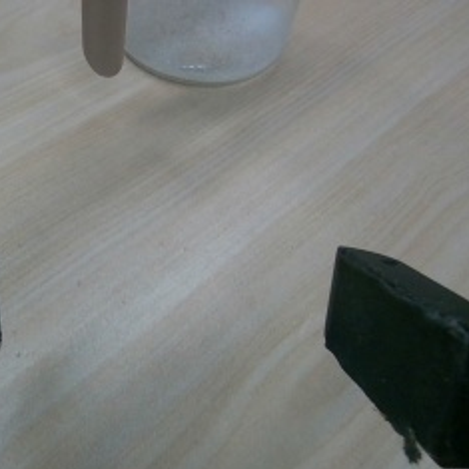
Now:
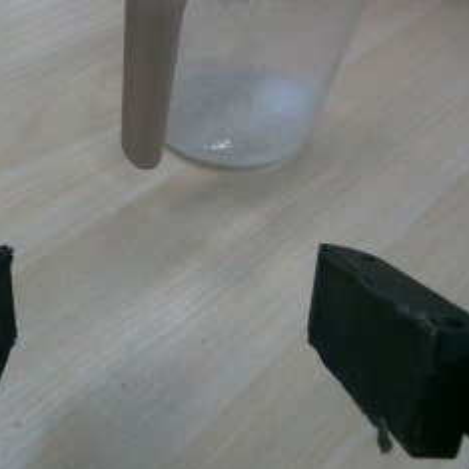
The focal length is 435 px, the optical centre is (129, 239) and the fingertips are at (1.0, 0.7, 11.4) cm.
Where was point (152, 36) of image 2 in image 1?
out of view
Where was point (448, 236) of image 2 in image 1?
[410, 151]
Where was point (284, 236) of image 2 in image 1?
[248, 149]
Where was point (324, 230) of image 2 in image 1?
[289, 144]
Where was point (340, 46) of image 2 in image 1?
out of view
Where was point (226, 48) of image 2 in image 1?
out of view
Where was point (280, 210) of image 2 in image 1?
[246, 125]
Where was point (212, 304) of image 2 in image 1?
[171, 210]
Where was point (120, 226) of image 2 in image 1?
[84, 138]
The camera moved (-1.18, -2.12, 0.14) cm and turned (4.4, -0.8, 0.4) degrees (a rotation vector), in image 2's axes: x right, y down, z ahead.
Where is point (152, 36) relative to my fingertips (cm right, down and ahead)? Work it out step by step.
Match in image 1: out of view, so can't triangulate
Depth ≈ 12.4 cm
Right of the camera = (x − centre x) × depth / focal length = (152 − 129) × 12.4 / 435 = 0.7 cm
Down from the camera = (y − centre y) × depth / focal length = (36 − 239) × 12.4 / 435 = -5.8 cm
Offset = (right, down, depth) − fingertips = (0.7, -5.8, 12.4) − (1.0, 0.7, 11.4) = (-0.3, -6.5, 1.0) cm
Would the fingertips close on that exact spot? no
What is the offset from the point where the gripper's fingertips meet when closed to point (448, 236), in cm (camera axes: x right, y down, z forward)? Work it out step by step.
Match in image 1: (410, 151)
Lens distortion: small
Corrected for the turn = (410, 151) rotated by (-4.4, 0.8, -0.4) degrees = (415, 183)
Shift in y = 183 − 236 = -53 px
Pixels from centre = 183 − 239 = -56 px
Depth = (focal length × move down − pixels from centre × move ahead) / shift = (435 × (-2.12) − (-56) × 0.14) / (-53) = (-922.2 − (-7.84)) / (-53) = -914.36 / (-53) = 17.3 cm
Right of the camera = (x − centre x) × depth / focal length = (448 − 129) × 17.3 / 435 = 12.7 cm
Down from the camera = (y − centre y) × depth / focal length = (236 − 239) × 17.3 / 435 = -0.1 cm
Offset = (right, down, depth) − fingertips = (12.7, -0.1, 17.3) − (1.0, 0.7, 11.4) = (11.7, -0.8, 5.9) cm
Would the fingertips close on that exact spot? no
